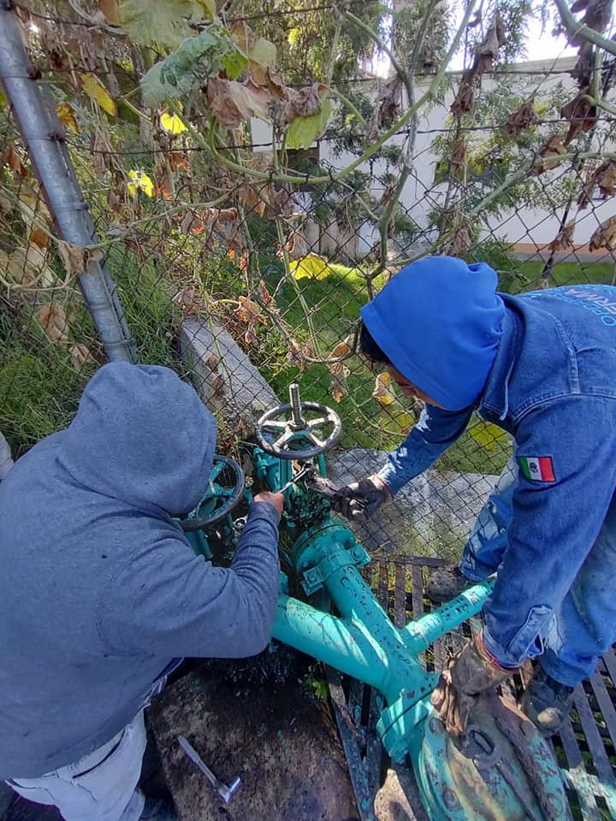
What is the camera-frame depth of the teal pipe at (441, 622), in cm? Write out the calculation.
Edge pixels: (405, 644), (494, 582)
Actual size across the line of sight ≈ 40.3 cm
Apparent size = √((494 - 405)² + (644 - 582)²) = 108 px
Focal length ≈ 450 px
Depth = focal length × actual size / apparent size = 450 × 40.3 / 108 = 167.9 cm
